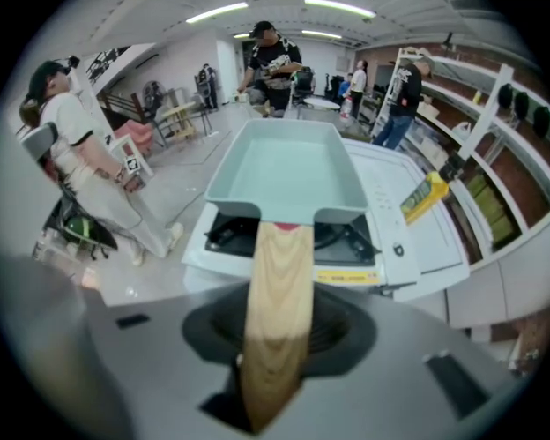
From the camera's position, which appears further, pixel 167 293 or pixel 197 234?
pixel 167 293

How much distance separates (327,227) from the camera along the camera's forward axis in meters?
0.167

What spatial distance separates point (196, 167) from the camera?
1.708 metres

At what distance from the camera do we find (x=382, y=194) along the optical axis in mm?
199

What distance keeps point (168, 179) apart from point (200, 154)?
0.649 m

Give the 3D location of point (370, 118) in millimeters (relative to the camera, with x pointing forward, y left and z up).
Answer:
(2744, -2805, 2981)

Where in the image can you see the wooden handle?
[276, 276]

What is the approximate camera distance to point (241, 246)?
0.155 m

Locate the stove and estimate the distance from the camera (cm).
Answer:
(350, 246), 15.1 cm

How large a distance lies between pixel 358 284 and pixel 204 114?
3.362 meters

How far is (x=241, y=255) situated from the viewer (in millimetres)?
150

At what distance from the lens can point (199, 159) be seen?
180.9cm

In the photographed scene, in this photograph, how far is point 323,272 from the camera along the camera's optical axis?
0.463ft

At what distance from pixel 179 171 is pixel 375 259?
2.327m

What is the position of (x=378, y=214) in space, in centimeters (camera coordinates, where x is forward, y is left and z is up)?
(17.7, -16.4, 0.7)

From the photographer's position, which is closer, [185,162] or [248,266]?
[248,266]

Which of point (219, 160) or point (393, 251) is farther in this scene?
point (219, 160)

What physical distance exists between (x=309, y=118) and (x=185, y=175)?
1.729 meters

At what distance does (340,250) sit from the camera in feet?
0.492
